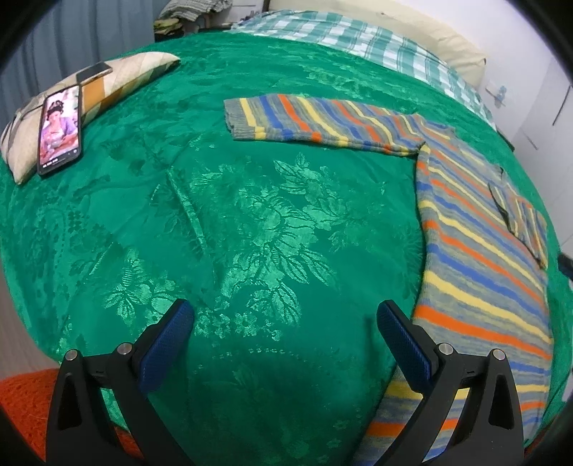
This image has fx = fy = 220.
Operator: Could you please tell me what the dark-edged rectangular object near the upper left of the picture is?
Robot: A mobile phone
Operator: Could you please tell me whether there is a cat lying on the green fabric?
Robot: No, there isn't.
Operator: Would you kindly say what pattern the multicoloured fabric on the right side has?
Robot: Orange, blue and yellow stripes
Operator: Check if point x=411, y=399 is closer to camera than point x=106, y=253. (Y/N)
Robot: Y
